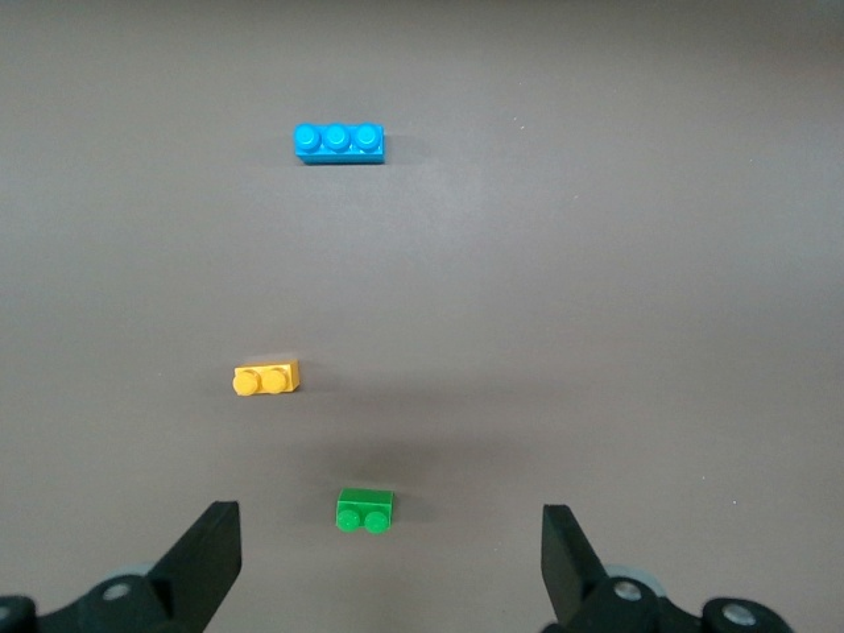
(1) What's the z-distance of the blue three-stud brick at (340, 141) from the camera? In centimeters, please. Leave out the unit.
Solution: 54.3
(2) Wider than 5 centimeters? I mean the green two-stud brick at (365, 508). True or false?
Solution: true
(3) Let me know the depth of the yellow block at (267, 380). In centimeters, please. Leave out the unit.
Solution: 55.6
